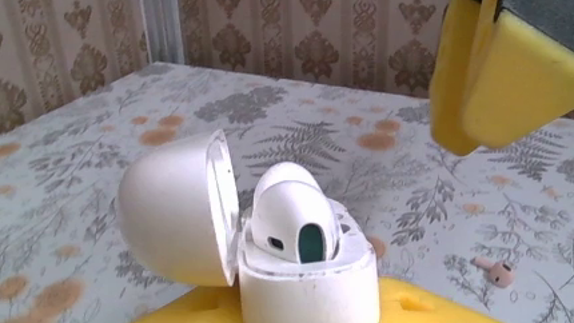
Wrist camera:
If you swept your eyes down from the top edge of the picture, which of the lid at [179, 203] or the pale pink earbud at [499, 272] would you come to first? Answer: the lid
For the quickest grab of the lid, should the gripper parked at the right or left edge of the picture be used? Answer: left
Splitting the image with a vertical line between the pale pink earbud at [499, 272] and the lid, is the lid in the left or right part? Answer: left
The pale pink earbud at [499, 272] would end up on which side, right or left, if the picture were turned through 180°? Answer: left
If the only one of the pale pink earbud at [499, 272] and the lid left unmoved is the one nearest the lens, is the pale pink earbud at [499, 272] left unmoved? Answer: no
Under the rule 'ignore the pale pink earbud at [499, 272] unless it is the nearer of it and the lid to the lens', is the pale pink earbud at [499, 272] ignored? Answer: yes
